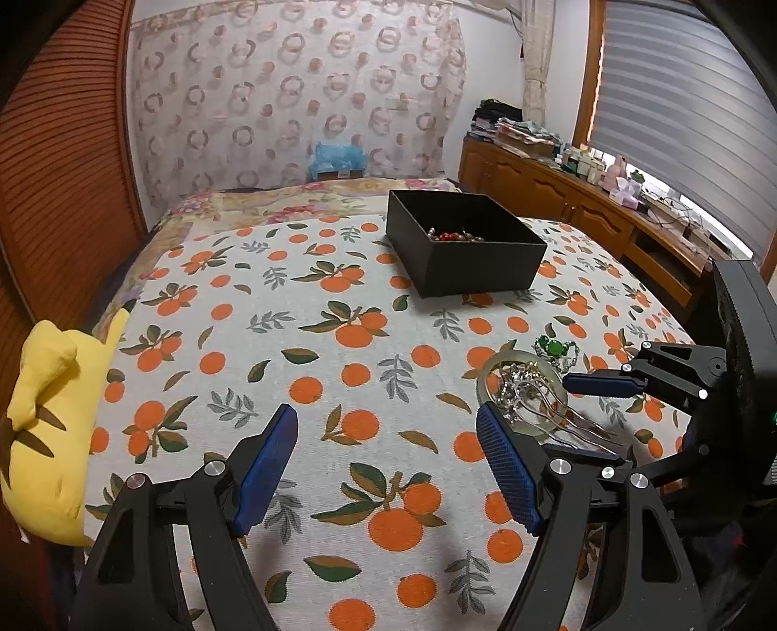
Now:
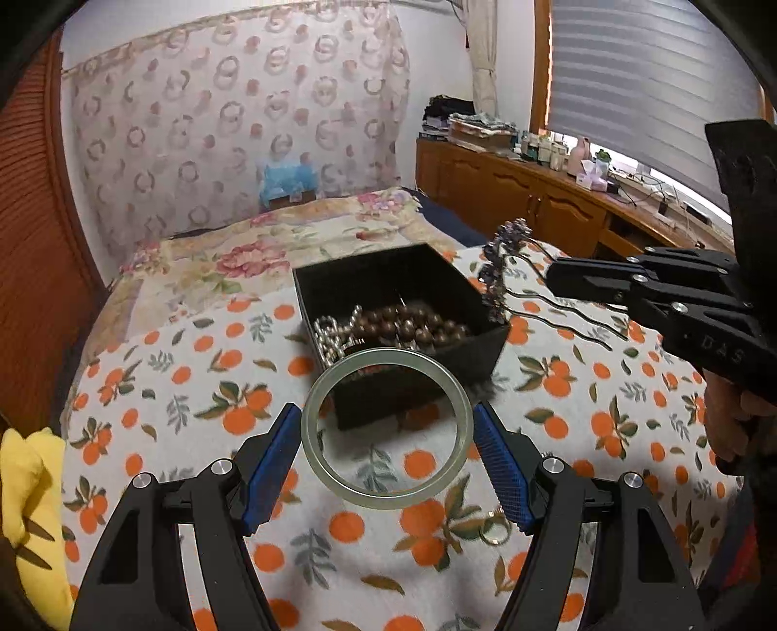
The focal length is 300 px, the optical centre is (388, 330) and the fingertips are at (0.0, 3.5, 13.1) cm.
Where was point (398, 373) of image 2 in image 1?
[475, 254]
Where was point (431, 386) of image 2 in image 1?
[489, 279]
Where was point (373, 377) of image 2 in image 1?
[461, 251]
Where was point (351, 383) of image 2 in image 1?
[449, 248]
